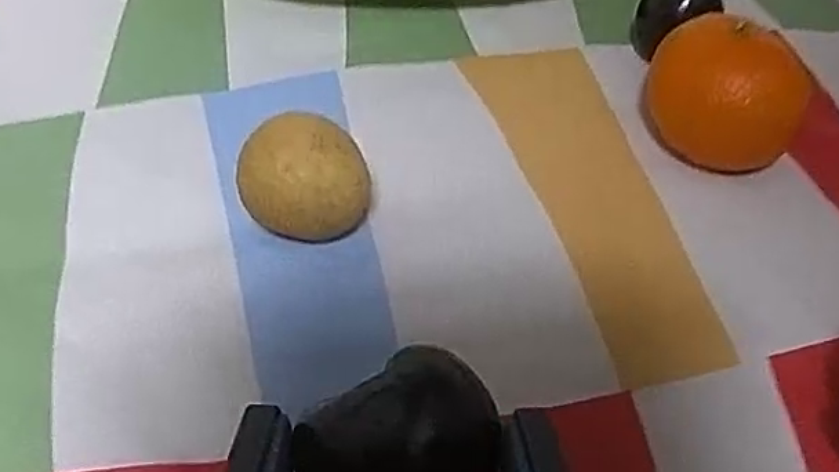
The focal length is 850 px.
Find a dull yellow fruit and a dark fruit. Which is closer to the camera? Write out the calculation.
Dull yellow fruit: pixel (301, 173), depth ≈ 17.3 cm
Dark fruit: pixel (400, 460), depth ≈ 11.1 cm
Compare the depths: 11.1 < 17.3
Closer to the camera: dark fruit
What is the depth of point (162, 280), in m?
0.178
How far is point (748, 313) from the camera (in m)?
0.170
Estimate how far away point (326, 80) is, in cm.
22.4
